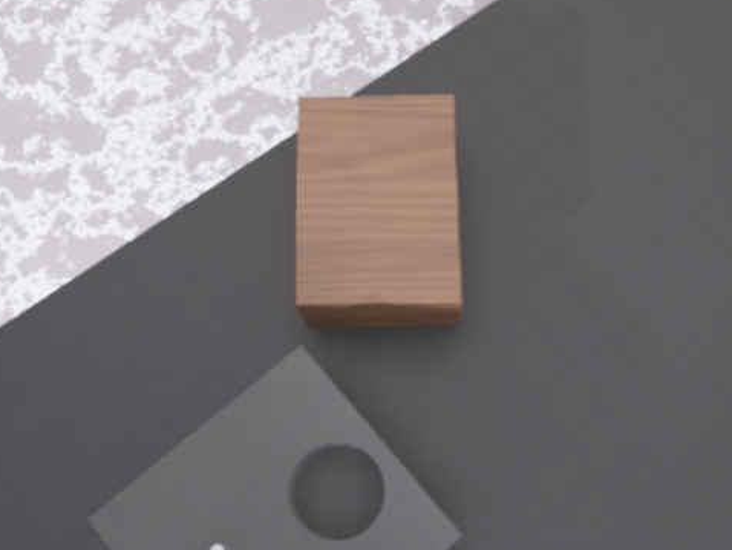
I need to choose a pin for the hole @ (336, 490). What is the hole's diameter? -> 3.4 cm
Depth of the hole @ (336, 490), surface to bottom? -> 1.3 cm
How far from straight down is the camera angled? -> 18°
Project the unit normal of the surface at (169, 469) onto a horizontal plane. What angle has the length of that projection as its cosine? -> 90°
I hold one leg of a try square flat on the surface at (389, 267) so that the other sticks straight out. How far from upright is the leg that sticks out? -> 0°
